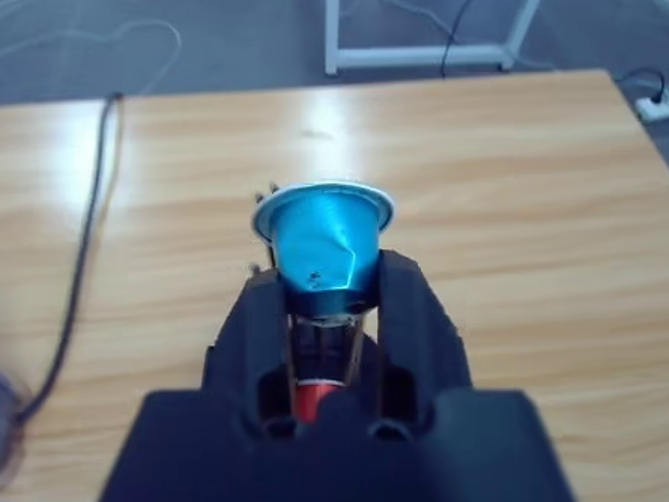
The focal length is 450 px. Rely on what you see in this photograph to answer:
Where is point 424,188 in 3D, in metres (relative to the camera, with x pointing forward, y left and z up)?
(0.459, -0.091, 0.063)

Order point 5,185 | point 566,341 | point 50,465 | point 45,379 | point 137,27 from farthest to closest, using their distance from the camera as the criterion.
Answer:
point 137,27 > point 5,185 > point 566,341 > point 45,379 > point 50,465

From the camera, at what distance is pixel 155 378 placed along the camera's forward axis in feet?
1.120

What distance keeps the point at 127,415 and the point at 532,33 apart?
2201 mm

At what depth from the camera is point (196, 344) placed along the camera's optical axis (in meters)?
0.358

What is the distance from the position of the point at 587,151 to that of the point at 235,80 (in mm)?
1542

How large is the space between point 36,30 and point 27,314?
2.080 metres

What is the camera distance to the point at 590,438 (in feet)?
1.063

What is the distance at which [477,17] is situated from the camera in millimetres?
1881

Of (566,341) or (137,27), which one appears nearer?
(566,341)

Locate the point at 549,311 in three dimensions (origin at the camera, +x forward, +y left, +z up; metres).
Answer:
(0.383, -0.186, -0.053)

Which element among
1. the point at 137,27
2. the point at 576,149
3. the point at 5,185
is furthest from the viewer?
the point at 137,27

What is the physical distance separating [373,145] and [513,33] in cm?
162.9

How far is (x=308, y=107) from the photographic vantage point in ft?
1.712

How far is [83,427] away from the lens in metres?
0.319

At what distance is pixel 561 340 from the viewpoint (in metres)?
0.368

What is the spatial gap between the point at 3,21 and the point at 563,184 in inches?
94.13

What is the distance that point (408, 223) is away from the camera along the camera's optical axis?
1.421 feet

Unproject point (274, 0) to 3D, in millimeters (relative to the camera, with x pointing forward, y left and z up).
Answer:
(2105, 271, 1124)

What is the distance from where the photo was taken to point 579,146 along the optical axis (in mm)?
499

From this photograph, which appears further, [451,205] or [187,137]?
[187,137]

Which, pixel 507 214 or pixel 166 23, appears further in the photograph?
pixel 166 23

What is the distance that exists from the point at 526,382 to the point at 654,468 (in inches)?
4.11
